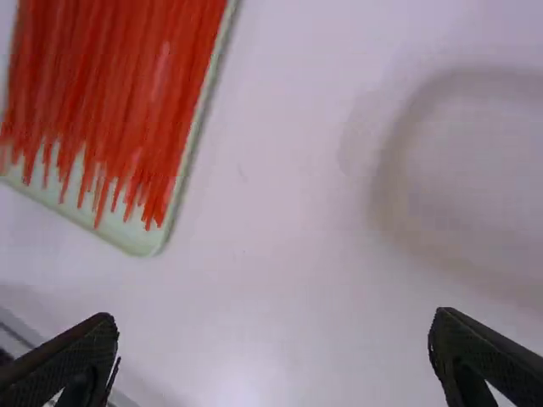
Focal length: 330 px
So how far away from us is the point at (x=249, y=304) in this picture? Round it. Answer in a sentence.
Looking through the camera, the point at (x=249, y=304) is about 31 centimeters away.

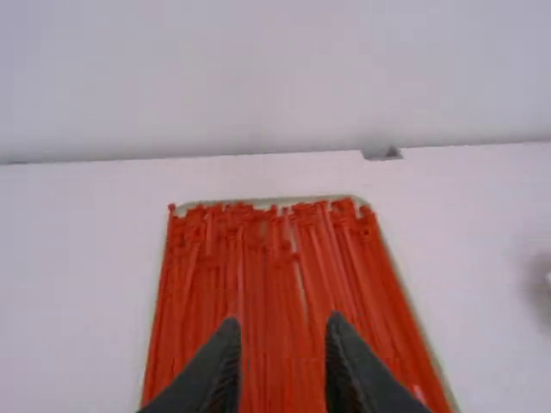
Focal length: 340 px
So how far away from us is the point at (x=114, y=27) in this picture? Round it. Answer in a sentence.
Looking through the camera, the point at (x=114, y=27) is about 41 centimeters away.

